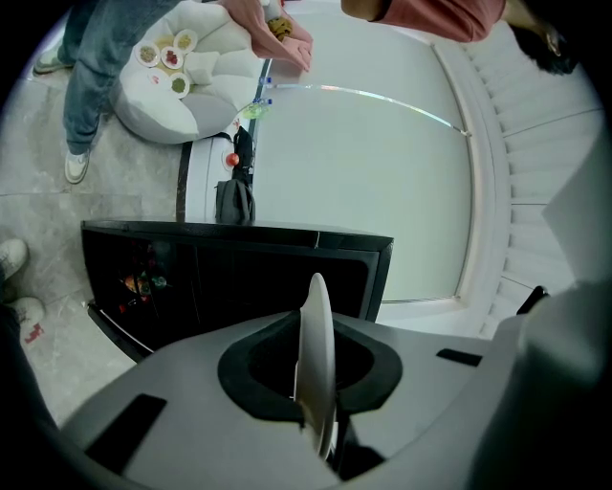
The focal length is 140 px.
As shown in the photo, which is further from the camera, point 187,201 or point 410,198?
point 410,198

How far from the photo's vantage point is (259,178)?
0.937 m

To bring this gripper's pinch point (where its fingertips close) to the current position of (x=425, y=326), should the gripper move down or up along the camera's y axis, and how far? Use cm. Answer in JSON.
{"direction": "down", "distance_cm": 63.3}

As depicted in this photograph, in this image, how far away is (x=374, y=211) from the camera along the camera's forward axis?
946 millimetres

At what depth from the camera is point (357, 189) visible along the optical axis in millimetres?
926

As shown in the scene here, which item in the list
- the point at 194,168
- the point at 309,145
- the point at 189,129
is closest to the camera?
the point at 189,129

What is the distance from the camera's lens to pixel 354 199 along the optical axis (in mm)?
937

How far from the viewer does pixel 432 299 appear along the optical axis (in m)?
1.055

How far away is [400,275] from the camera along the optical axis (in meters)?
1.019

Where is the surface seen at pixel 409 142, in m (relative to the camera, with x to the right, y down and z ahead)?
(0.824, -0.799, 0.852)

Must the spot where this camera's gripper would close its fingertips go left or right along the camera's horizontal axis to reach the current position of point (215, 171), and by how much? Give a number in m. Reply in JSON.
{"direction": "left", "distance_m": 0.537}

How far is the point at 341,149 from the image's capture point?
2.893 ft

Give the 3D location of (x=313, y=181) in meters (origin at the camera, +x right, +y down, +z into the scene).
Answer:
(0.052, -0.417, 0.926)

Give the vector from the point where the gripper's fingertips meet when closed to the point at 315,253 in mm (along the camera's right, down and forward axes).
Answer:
(4, -41, 66)

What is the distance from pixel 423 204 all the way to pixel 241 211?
1312 mm

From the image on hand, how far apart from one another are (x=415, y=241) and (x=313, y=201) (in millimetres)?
857

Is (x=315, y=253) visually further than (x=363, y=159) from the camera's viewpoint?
No

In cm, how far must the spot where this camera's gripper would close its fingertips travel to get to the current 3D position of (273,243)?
9.6

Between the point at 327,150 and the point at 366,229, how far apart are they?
61.2 cm

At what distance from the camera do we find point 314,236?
6.77 inches

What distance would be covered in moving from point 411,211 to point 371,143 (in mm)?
587

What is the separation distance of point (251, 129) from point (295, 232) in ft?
3.811

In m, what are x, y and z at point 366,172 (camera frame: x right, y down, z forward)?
(0.427, -0.492, 0.904)

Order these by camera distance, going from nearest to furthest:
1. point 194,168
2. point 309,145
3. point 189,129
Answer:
point 189,129
point 194,168
point 309,145

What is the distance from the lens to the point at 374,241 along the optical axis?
17.3cm

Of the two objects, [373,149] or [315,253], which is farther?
[373,149]

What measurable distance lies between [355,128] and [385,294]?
129.3 centimetres
